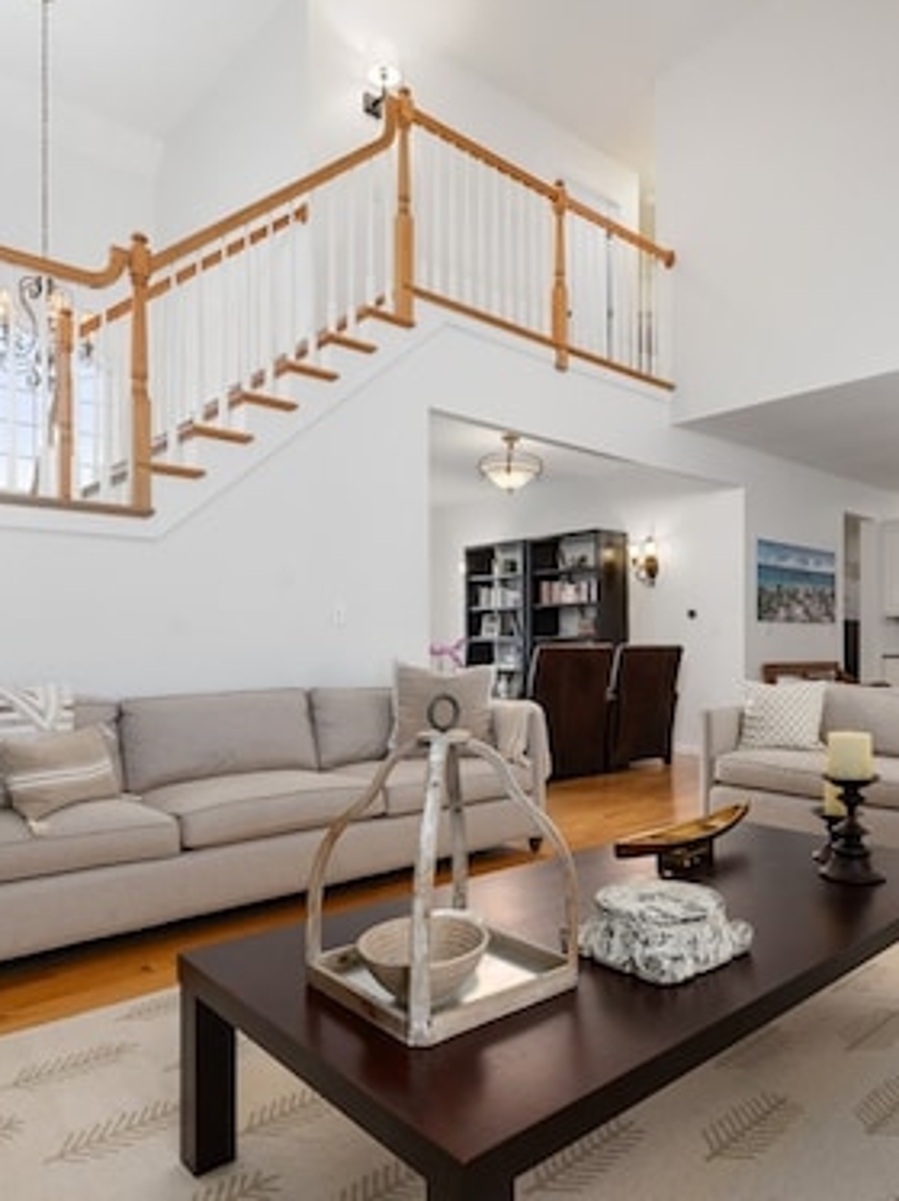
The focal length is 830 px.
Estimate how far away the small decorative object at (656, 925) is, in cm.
149.0
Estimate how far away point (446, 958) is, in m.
1.383
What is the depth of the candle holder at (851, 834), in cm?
205.3
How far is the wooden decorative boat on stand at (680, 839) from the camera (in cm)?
207.8
